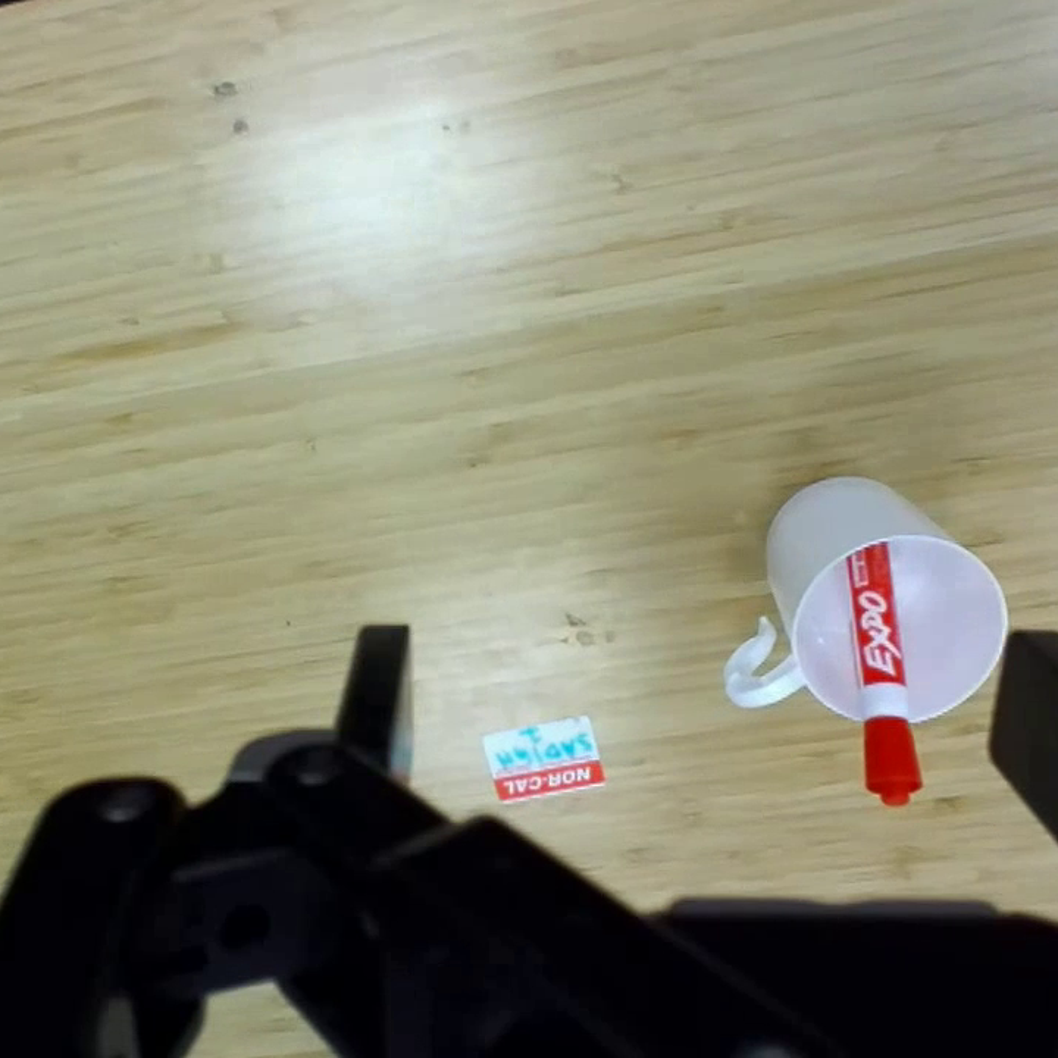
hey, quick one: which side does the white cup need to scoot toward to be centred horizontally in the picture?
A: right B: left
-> B
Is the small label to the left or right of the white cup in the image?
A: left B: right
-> A
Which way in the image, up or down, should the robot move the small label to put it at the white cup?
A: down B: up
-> B
